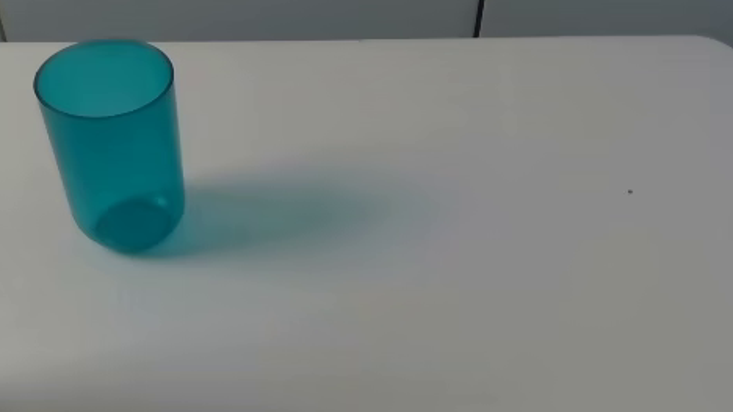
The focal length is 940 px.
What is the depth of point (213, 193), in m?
0.55
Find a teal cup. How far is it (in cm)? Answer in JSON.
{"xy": [113, 144], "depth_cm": 47.3}
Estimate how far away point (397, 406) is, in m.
0.45
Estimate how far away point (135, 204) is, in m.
0.51
